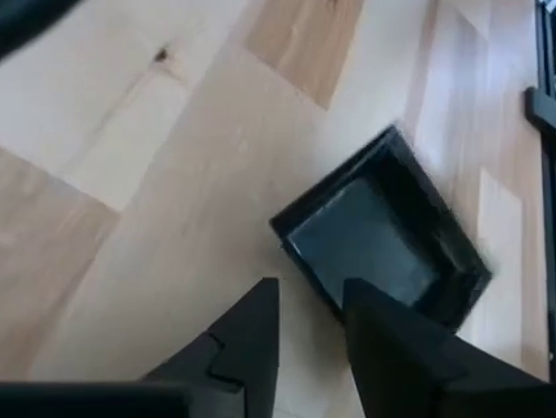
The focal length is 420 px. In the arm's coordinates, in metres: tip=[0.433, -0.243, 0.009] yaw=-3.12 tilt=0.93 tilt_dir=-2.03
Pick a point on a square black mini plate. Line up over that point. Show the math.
Square black mini plate: pixel (370, 229)
Going straight down, the gripper lands at: (288, 310)
Offset right in the picture ≈ 0.024 m
Offset up in the picture ≈ 0.025 m
Picture right, in the arm's axes = (cos(yaw), sin(yaw)) = (cos(-3.12), sin(-3.12)) = (-1.000, -0.022)
Picture up, in the arm's axes = (-sin(yaw), cos(yaw)) = (0.022, -1.000)
Move = offset right * picture right + offset up * picture up = 0.024 * (-1.000, -0.022) + 0.025 * (0.022, -1.000) = (-0.023, -0.026) m
New position = tip + move = (0.433, -0.243) + (-0.023, -0.026) = (0.410, -0.269) m
Distance to move = sqrt((-0.023)^2 + (-0.026)^2) = 0.035 m
Already lined up (within 0.02 m)? 0.035 >= 0.02, so no
